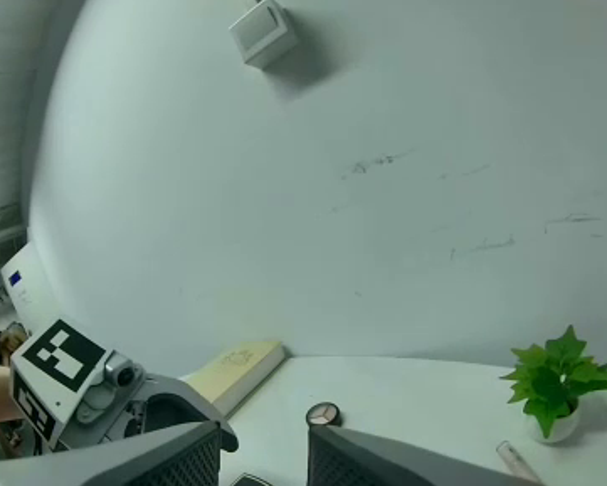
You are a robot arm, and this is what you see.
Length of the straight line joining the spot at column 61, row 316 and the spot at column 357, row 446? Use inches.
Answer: Around 9.4 in.
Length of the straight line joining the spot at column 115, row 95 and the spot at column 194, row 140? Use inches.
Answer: Around 15.8 in.
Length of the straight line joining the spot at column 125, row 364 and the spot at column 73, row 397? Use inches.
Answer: Around 2.1 in.
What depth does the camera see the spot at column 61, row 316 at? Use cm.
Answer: Somewhere near 15.2 cm.
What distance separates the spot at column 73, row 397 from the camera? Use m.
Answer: It's roughly 0.112 m from the lens.
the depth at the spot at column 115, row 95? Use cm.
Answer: Somewhere near 61.7 cm.
